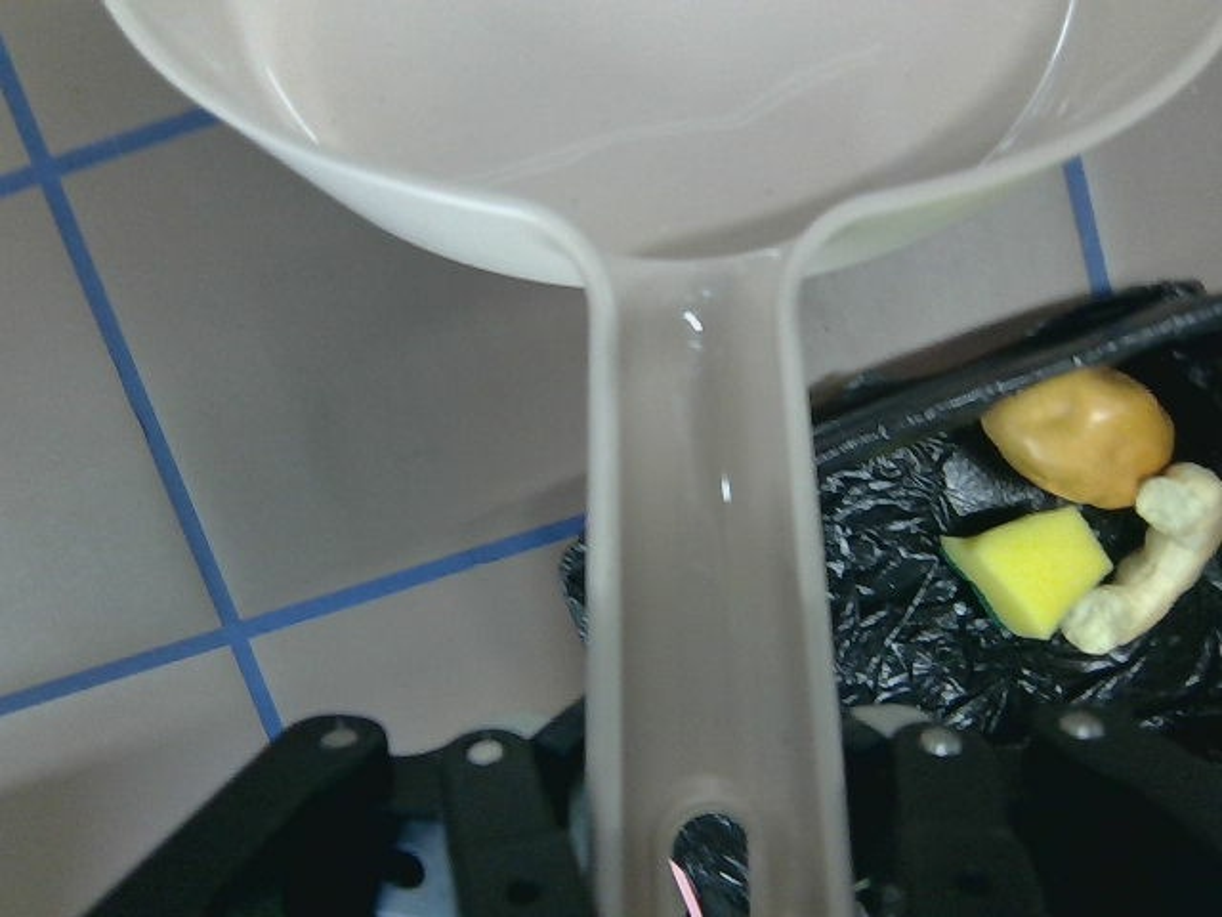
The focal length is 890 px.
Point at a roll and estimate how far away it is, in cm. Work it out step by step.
Pixel: (1089, 430)
Edges: (1035, 384), (1139, 488)
Size in the image = sqrt((1139 - 1035)**2 + (488 - 384)**2) = 147 px
True size ~ 6.9 cm
Depth = focal length * true size / size in the image = 890 * 6.9 / 147 = 41.8 cm
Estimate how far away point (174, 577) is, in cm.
44.6
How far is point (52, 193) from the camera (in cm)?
41.9
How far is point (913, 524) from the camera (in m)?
0.431
